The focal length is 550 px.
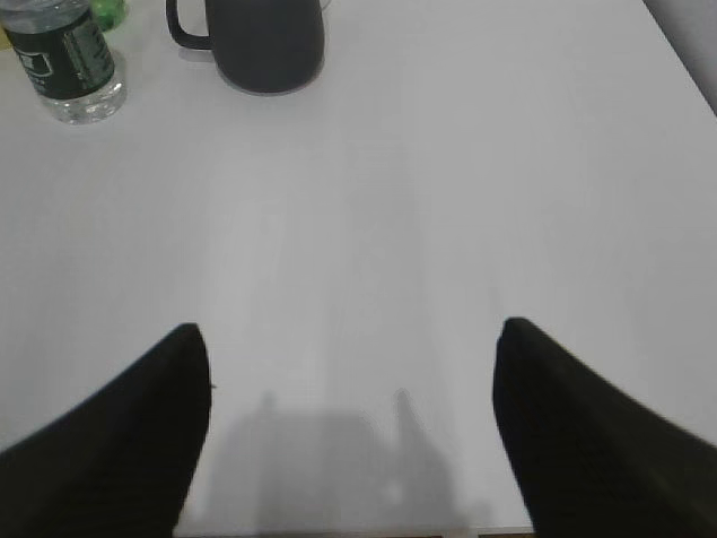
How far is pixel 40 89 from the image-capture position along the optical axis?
37.5 centimetres

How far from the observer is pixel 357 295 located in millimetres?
333

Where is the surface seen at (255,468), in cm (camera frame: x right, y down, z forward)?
(-5.1, 10.0, 28.3)

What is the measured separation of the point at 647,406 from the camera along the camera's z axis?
291mm

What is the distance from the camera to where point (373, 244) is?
1.157 feet

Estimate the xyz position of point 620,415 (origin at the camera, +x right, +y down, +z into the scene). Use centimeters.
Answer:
(3.8, 2.1, 8.1)

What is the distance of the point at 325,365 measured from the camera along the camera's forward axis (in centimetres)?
31.0

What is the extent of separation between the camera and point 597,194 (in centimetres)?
36.8

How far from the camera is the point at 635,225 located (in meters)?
0.353

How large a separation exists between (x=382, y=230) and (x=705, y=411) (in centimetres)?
20.3

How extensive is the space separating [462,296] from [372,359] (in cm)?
6.7

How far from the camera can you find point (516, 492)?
0.272 metres

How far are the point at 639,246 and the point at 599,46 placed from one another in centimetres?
19.8

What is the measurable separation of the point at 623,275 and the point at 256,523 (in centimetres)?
24.7

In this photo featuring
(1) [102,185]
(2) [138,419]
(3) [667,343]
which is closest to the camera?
(2) [138,419]

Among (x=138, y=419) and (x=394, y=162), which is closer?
(x=138, y=419)

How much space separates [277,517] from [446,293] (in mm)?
151

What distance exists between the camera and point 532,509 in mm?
105

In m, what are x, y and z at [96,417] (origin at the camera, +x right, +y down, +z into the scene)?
(-0.039, 0.022, 0.084)

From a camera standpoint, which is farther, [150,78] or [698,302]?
[150,78]

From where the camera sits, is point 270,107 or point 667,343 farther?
point 270,107

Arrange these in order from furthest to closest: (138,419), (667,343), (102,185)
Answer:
(102,185)
(667,343)
(138,419)

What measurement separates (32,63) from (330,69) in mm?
209
